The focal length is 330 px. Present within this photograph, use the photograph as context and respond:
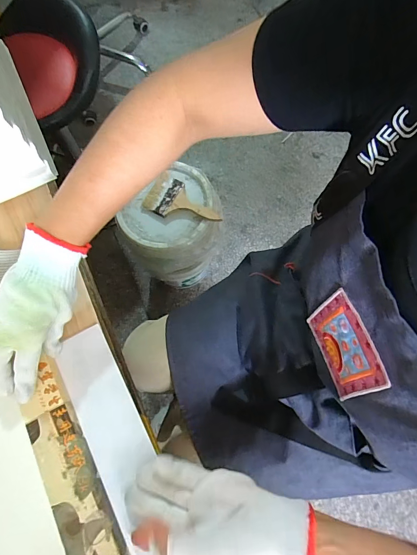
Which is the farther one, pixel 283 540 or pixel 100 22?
pixel 100 22

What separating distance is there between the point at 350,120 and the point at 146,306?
1.027m

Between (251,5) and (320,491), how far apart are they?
1961mm

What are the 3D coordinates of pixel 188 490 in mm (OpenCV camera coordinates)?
(-19, 199, 316)

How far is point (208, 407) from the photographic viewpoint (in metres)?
0.538

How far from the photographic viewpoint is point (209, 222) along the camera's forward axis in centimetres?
80.7

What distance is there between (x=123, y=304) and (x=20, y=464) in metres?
0.889

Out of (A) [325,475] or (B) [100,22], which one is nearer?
(A) [325,475]

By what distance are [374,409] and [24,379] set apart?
324 mm

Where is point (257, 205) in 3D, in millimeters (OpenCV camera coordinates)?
(192, -288, 1325)

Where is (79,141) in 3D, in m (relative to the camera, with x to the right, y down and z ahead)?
(-0.565, -0.596, 1.422)

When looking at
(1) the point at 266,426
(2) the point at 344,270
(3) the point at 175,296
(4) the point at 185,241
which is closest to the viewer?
(2) the point at 344,270

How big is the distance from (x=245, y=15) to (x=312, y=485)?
1.940m

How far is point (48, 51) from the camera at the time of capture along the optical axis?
0.875m

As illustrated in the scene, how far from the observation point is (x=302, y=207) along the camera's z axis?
129.1 cm

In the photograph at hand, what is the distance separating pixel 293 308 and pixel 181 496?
10.21 inches

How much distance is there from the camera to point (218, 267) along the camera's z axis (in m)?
1.243

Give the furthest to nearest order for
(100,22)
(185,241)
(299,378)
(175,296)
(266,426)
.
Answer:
(100,22) > (175,296) > (185,241) > (266,426) > (299,378)

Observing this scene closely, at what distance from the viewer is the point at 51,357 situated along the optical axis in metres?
0.374

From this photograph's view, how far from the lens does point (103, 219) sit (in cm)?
33.5

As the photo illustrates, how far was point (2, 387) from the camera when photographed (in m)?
0.343

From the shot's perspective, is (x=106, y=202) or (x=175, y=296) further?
(x=175, y=296)

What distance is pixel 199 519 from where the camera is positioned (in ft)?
0.971
